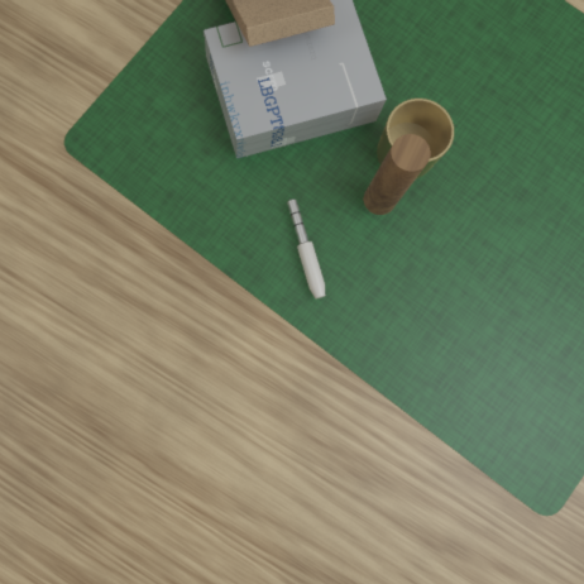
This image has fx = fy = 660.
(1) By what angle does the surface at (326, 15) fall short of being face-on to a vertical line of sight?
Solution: Approx. 58 deg.
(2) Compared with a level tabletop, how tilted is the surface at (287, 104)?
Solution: Approx. 0 deg.
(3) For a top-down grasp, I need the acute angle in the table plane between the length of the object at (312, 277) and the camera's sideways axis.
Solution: Approx. 74 deg.
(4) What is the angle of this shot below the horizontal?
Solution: Approx. 78 deg.
